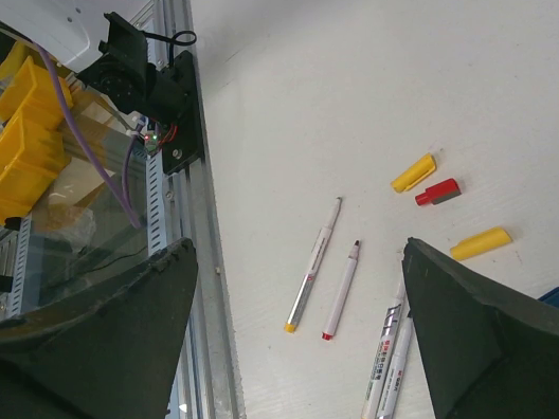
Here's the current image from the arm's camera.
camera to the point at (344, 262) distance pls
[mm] approx. 364 millimeters
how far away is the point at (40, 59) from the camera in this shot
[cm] approx. 82.3 centimeters
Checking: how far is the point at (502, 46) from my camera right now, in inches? approx. 12.9 inches
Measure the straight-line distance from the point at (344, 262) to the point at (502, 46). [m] approx. 0.227 meters
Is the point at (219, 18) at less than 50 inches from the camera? yes
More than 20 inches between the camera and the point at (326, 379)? no
